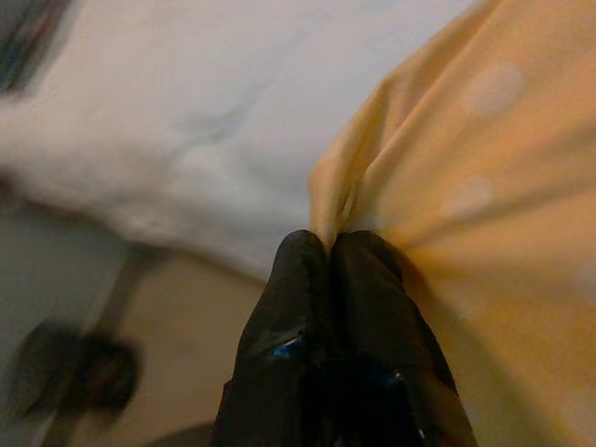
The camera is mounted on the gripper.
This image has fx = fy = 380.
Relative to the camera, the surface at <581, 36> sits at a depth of 7.9 centimeters.
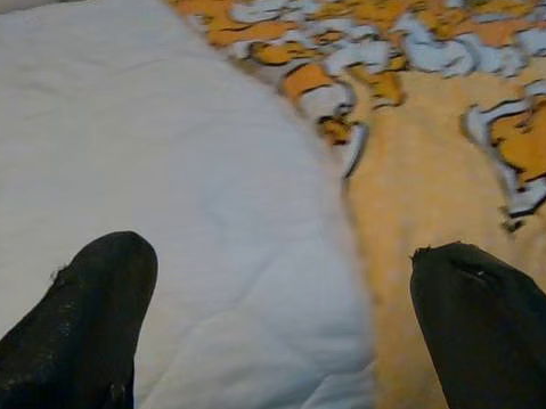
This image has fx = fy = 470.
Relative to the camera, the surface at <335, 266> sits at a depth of 40.5 centimeters.
